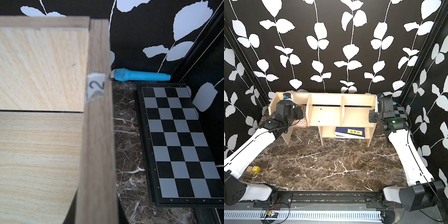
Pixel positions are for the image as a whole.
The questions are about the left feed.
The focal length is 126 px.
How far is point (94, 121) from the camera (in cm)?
6.3
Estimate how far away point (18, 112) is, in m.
0.177
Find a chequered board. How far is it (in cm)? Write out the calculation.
Location: (178, 139)
Opposite edges: (148, 155), (206, 140)
Apparent span = sqrt((206 - 148)**2 + (155 - 140)**2) = 60 px
Physical span ~ 18.0 cm
Distance from the camera = focal length * physical span / apparent span = 126 * 18.0 / 60 = 37.8 cm
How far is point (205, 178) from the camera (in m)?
0.326
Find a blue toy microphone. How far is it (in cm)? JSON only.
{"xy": [139, 75], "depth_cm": 49.7}
